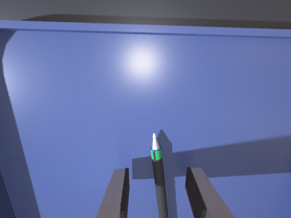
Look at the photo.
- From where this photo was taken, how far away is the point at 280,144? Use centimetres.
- Close to 11.6cm.
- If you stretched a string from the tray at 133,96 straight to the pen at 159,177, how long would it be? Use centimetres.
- approx 5.7cm
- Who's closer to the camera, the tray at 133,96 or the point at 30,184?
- The tray at 133,96, it seems.
